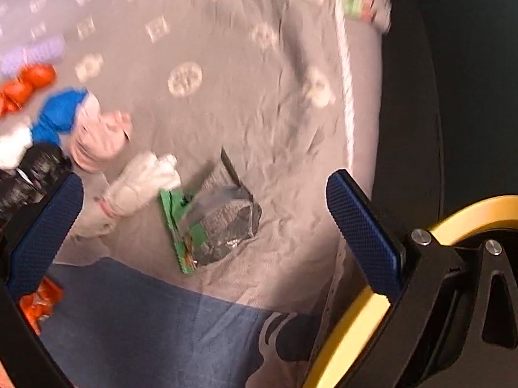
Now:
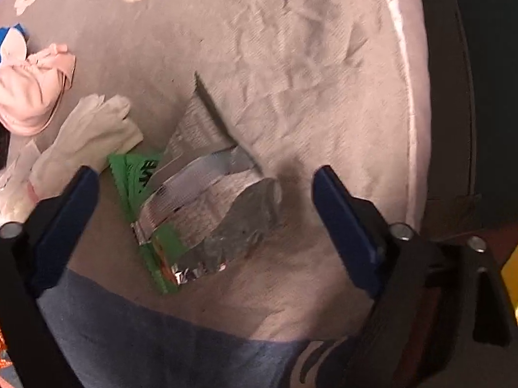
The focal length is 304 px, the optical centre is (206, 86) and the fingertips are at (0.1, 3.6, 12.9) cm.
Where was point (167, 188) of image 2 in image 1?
[200, 205]
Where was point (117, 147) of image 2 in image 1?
[164, 184]
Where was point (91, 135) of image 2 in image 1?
[153, 174]
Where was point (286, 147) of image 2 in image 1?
[267, 194]
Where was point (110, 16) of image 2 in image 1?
[161, 102]
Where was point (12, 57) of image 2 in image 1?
[89, 116]
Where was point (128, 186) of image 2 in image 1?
[172, 206]
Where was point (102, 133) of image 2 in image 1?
[156, 174]
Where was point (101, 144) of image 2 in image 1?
[159, 180]
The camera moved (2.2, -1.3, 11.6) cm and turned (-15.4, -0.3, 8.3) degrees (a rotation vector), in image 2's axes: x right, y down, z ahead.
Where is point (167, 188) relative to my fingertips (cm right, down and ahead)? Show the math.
In image 1: (200, 205)
Lens distortion: too large to triangulate
Estimated depth ≈ 12.0 cm
Right of the camera ≈ -1.6 cm
Down from the camera ≈ 4.2 cm
Offset = (right, down, depth) - fingertips = (-1.6, 4.2, 12.0) - (0.1, 3.6, 12.9) = (-1.7, 0.6, -0.9) cm
Would closing now pinch that exact spot? yes
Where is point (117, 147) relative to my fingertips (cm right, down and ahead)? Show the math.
In image 1: (164, 184)
Lens distortion: small
Without the rotation = (164, 184) rotated by (15.4, 0.3, -8.3) degrees = (176, 104)
Shift in x = 176 - 117 = 59 px
Pixels from centre = 176 - 206 = -30 px
Depth = (focal length * move right - pixels from centre * move ahead) / shift = (304 * 2.2 - (-30) * 11.6) / 59 = (668.8 - (-348)) / 59 = 1016.8 / 59 = 17.2 cm
Right of the camera ≈ -5.3 cm
Down from the camera ≈ 3.7 cm
Offset = (right, down, depth) - fingertips = (-5.3, 3.7, 17.2) - (0.1, 3.6, 12.9) = (-5.4, 0.1, 4.3) cm
Would closing now pinch that exact spot? no
